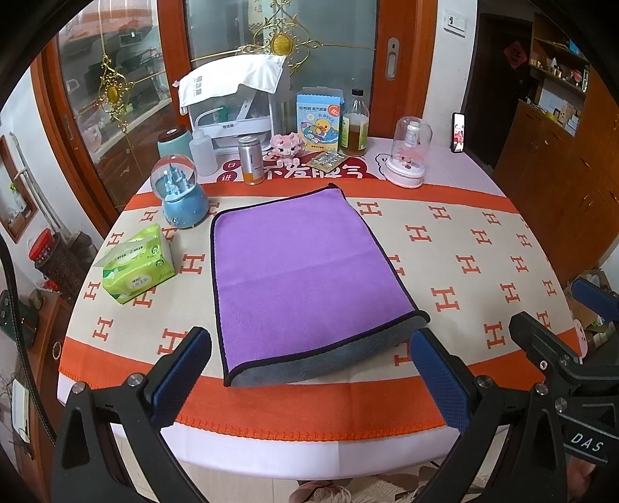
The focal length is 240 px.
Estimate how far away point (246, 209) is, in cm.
46.6
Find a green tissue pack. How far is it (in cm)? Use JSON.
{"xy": [135, 266], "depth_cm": 31.4}
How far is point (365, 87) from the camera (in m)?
0.629
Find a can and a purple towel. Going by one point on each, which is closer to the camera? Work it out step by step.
Can: at (250, 160), depth: about 48.7 cm
Purple towel: at (298, 271), depth: about 37.7 cm
Comparison: 37.7 < 48.7
Closer to the camera: purple towel
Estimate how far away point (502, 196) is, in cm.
54.8
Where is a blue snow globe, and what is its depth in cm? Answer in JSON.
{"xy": [179, 197], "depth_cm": 39.6}
